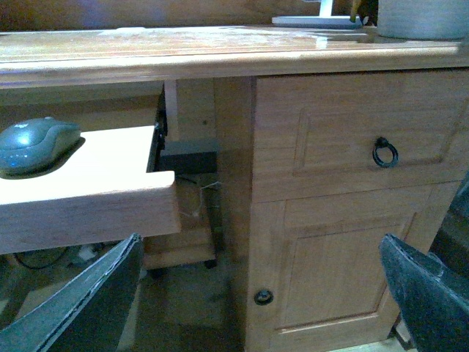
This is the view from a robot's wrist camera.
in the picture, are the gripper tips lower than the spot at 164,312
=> No.
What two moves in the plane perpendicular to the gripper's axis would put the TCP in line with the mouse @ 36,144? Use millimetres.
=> Move the gripper 187 millimetres left and 33 millimetres down.
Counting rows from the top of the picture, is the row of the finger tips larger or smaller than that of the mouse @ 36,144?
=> The row number is larger for the finger tips.
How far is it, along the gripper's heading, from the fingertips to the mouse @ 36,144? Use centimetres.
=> Estimated 16.5 centimetres.
